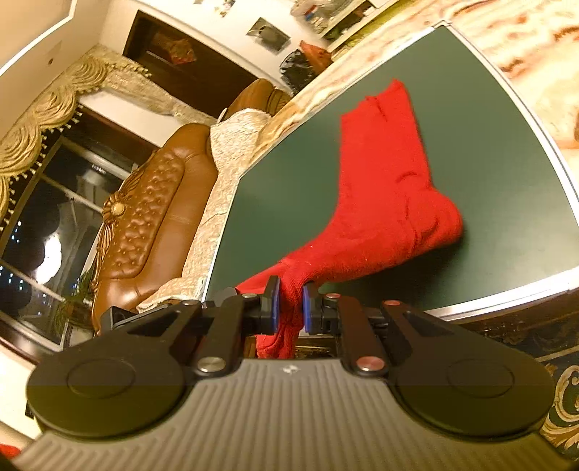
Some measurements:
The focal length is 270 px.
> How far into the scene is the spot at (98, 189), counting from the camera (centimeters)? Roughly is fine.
In camera coordinates, the spot at (98, 189) has a depth of 277 centimeters.
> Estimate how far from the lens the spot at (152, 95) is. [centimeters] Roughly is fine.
Relative to the camera, the spot at (152, 95) sits at a depth of 239 centimeters.
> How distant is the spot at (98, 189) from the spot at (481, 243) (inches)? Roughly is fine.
The straight-line distance between the spot at (481, 243) and the spot at (98, 189) is 147 inches.
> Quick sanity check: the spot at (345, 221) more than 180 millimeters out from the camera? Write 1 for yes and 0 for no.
1
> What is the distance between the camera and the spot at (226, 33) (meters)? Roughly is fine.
The depth of the spot at (226, 33) is 1.96 meters.
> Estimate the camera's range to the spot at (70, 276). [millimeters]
The range from the camera to the spot at (70, 276) is 2200 millimeters.
